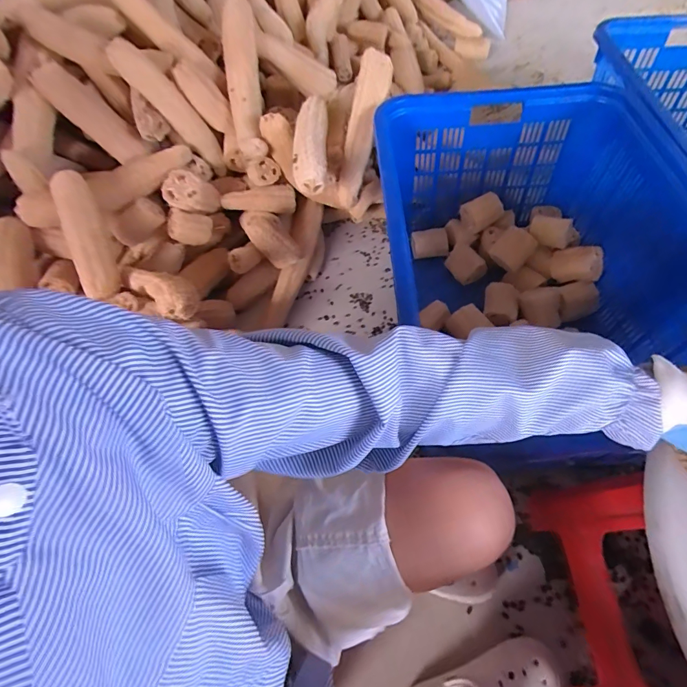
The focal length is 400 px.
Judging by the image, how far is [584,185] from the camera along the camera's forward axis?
1009 millimetres

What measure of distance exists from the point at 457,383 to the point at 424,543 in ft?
0.460

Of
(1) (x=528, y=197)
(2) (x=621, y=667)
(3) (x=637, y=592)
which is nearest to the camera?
(2) (x=621, y=667)

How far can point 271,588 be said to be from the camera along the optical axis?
0.349 metres

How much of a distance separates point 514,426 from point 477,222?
84.4 centimetres

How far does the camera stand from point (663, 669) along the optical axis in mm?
624

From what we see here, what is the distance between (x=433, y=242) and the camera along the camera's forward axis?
42.55 inches

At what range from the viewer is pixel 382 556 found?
1.119ft

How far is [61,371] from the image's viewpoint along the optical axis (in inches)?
6.89

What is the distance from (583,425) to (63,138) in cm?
134.0

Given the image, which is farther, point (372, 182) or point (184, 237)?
point (372, 182)

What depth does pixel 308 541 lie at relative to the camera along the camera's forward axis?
0.358 meters

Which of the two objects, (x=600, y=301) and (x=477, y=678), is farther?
(x=600, y=301)

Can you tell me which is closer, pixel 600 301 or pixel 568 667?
pixel 568 667

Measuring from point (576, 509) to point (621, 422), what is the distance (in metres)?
0.418

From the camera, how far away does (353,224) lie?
4.027ft

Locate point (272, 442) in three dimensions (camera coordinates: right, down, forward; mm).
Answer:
(-47, 66, 280)

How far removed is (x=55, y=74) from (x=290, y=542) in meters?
1.146

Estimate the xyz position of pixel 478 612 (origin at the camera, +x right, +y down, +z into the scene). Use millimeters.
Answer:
(240, 470, 718)

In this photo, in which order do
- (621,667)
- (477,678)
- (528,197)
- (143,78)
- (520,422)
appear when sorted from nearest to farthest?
(520,422) → (621,667) → (477,678) → (143,78) → (528,197)

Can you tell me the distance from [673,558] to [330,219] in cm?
112.2

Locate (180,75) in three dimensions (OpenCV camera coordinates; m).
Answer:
(-0.389, -0.650, 0.958)

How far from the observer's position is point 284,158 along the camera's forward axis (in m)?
0.943
